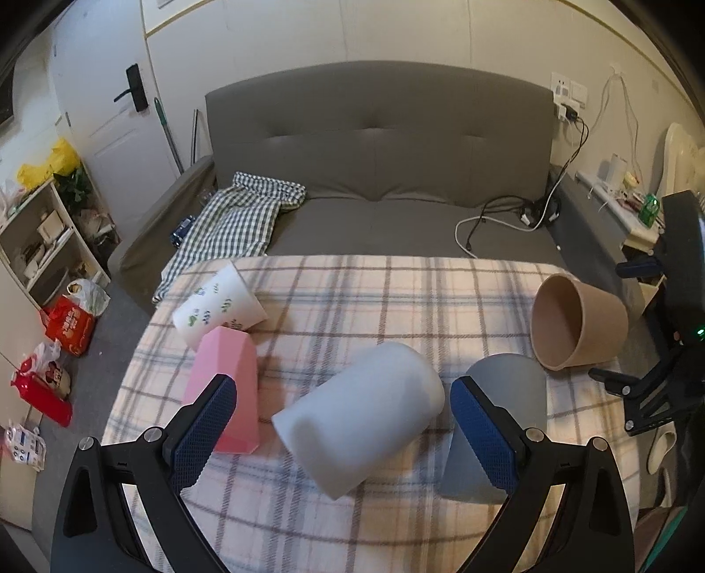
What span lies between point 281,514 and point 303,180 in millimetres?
874

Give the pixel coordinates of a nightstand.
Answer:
[635, 221]

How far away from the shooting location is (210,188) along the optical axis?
86.9cm

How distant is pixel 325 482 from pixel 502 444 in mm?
103

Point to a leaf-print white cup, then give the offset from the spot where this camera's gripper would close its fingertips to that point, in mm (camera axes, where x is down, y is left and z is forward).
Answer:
(218, 304), offset (-32, 112, 98)

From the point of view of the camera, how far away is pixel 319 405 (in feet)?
0.499

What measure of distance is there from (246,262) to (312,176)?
58.0cm

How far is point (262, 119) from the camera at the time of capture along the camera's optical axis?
0.706m

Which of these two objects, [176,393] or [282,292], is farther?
[282,292]

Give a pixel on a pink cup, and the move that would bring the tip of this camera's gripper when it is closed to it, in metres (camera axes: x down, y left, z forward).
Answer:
(241, 374), offset (0.021, 0.077, 0.062)

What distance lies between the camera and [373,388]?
0.511 ft

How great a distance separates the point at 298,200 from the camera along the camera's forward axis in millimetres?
806

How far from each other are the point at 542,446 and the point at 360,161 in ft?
2.762

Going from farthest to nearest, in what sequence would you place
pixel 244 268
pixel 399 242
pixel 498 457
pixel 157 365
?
pixel 399 242 → pixel 244 268 → pixel 157 365 → pixel 498 457

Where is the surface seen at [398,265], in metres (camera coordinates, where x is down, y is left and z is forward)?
(-0.044, -0.067, 0.319)

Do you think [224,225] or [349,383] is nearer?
[349,383]

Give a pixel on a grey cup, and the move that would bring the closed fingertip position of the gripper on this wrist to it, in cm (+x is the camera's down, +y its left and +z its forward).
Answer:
(498, 397), offset (2.6, -9.9, 1.4)

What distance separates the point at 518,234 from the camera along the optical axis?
2.152 ft

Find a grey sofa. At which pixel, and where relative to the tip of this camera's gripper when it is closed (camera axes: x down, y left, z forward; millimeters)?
(379, 146), offset (-499, -110, 579)

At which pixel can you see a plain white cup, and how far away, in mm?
[361, 428], 142 mm

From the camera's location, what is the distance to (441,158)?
688 millimetres

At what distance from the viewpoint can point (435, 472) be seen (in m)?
0.170

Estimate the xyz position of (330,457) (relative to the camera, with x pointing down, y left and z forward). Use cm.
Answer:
(8.6, 0.7, 13.2)
